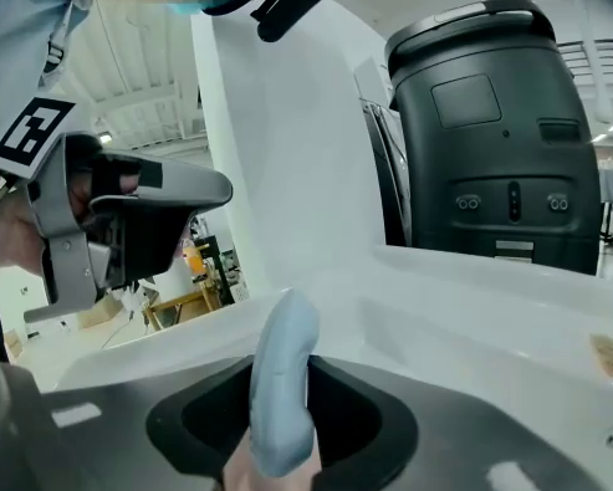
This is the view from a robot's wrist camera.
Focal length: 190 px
The estimated depth of the spot at pixel 173,141 from the camera is two hundred eighty-one centimetres.
The spot at pixel 419,209 sits fifty-two centimetres from the camera.
Measured point to point, the spot at pixel 307,177 and the spot at pixel 387,111 are eighty-six centimetres apart.
The range from the camera to the spot at pixel 157,111 is two hundred one centimetres.
